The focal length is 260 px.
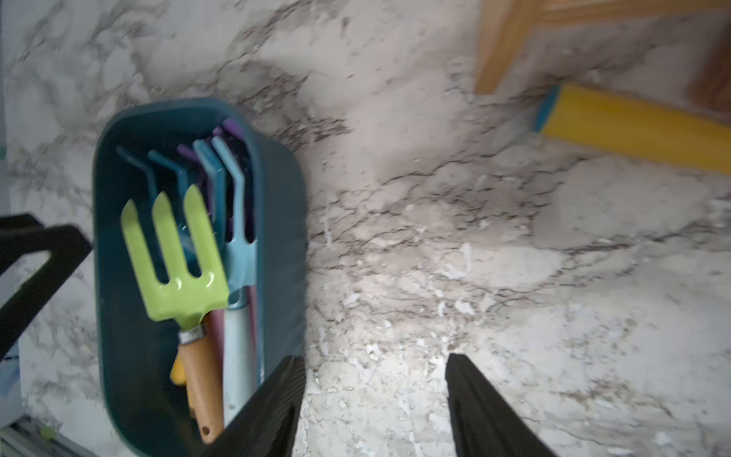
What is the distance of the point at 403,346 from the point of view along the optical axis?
0.620 feet

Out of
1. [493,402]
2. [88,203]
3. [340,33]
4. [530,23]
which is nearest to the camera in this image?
[493,402]

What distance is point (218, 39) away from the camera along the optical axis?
23.1cm

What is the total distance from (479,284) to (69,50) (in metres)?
0.512

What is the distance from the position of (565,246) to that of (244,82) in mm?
269

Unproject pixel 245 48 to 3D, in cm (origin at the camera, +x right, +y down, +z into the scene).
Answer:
(-10.6, -14.4, 22.2)

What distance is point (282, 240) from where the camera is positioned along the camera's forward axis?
6.56 inches

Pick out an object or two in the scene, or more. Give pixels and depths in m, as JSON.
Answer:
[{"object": "yellow handle", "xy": [632, 130], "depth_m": 0.126}, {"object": "rake", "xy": [178, 256], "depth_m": 0.188}]

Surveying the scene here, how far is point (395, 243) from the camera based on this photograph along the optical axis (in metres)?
0.187

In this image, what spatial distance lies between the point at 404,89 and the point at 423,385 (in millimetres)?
197

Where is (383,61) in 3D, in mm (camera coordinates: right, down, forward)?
(12, -110, 183)

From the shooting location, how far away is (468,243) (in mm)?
171

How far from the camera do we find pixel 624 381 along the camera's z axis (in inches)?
5.78

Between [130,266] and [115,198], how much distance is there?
5.1cm

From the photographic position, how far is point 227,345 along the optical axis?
0.187 m

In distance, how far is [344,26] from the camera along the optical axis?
0.191 metres

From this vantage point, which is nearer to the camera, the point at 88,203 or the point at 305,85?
the point at 305,85

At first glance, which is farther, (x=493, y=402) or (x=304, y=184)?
(x=304, y=184)
